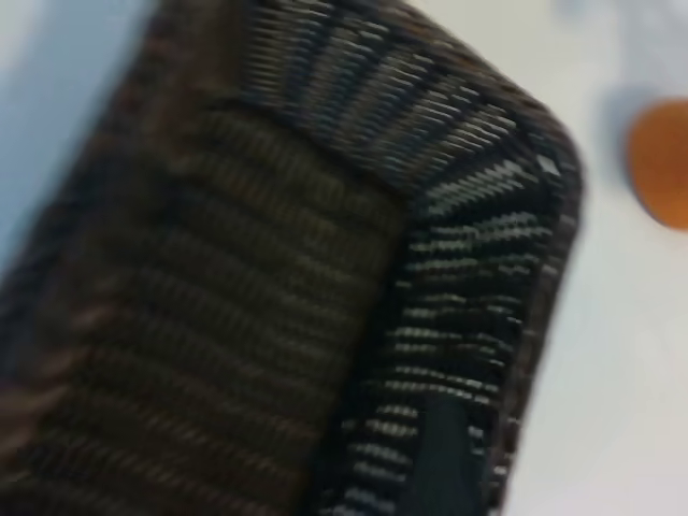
depth at the spot at column 12, row 142 - 0.209 meters
the spot at column 632, row 324 farther than the spot at column 12, row 185 by - 0.141 meters
camera range to the spot at column 22, row 126 - 0.211 meters
closer one (the spot at column 4, row 86, the spot at column 621, row 260) - the spot at column 4, row 86
the spot at column 579, row 86 z-depth - 0.348 meters
Euclidean the spot at column 12, row 185–the spot at column 579, row 86 - 0.312 meters
the spot at column 12, row 142 ↔ the spot at column 4, row 86 distance - 0.021 meters
the spot at column 621, row 260 ↔ the spot at column 632, row 324 distance - 0.040 meters
